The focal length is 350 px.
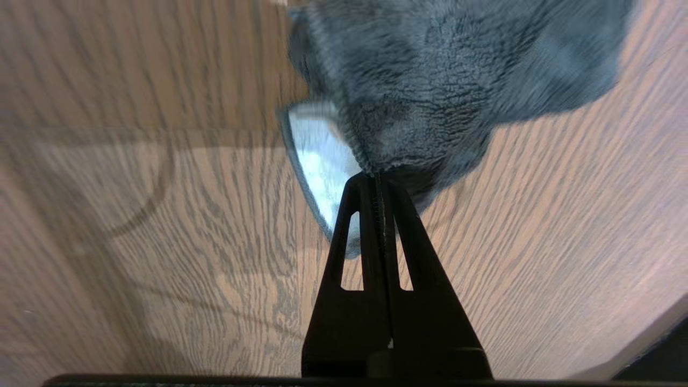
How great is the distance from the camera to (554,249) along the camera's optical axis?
0.840 feet

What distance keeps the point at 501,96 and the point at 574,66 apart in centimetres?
3.3

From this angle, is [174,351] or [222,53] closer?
[222,53]

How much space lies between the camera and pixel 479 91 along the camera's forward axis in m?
0.157

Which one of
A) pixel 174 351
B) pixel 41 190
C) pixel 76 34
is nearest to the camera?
pixel 76 34

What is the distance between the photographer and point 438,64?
0.484 feet

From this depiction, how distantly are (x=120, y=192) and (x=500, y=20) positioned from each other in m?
0.200

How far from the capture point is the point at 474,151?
18.1 centimetres

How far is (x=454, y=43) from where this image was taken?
5.61 inches

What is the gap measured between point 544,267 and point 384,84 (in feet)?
0.705

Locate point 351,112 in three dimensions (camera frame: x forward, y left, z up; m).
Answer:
(0.153, -0.004, 0.035)

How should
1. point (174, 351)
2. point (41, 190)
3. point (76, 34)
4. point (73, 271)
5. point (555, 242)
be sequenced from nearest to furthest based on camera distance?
1. point (76, 34)
2. point (41, 190)
3. point (73, 271)
4. point (555, 242)
5. point (174, 351)

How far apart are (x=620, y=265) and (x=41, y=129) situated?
393 mm

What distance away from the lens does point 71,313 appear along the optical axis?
0.242 m

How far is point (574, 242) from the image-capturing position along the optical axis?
0.252 m

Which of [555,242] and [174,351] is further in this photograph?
[174,351]

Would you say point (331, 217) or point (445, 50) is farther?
point (331, 217)

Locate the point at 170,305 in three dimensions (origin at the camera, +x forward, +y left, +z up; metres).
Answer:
(0.248, 0.123, -0.082)

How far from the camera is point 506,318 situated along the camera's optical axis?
0.314 metres

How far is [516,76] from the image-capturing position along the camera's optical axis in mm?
154

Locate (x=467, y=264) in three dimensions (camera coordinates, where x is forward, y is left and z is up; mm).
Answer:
(256, -94, -54)

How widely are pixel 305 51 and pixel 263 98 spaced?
30mm
